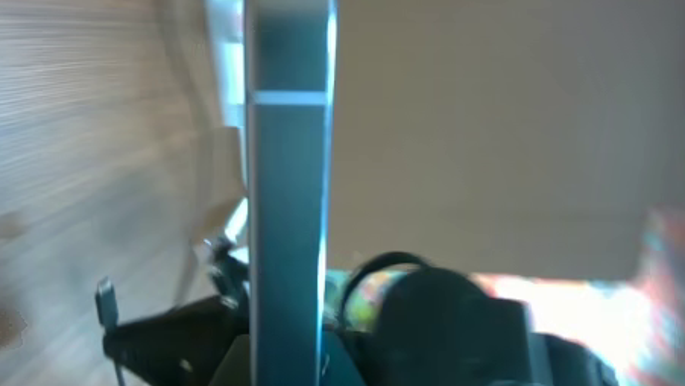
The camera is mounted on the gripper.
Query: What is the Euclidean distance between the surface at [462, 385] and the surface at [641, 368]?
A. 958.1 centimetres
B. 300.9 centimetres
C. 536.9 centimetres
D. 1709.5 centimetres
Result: B. 300.9 centimetres
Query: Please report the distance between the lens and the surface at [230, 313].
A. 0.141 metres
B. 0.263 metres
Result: B. 0.263 metres
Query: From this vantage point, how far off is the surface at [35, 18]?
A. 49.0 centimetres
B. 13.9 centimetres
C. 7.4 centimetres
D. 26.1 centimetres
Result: D. 26.1 centimetres
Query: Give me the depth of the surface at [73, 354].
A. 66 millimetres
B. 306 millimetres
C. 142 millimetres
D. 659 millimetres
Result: B. 306 millimetres
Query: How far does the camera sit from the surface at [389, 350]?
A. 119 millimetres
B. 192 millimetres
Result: B. 192 millimetres
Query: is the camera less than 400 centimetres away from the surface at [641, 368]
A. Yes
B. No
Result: A. Yes
